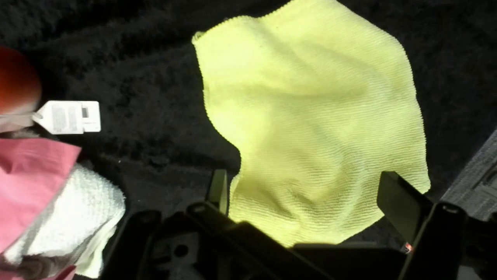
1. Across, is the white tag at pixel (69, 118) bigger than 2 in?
Nope.
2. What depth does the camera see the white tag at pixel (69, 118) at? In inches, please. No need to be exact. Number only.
11
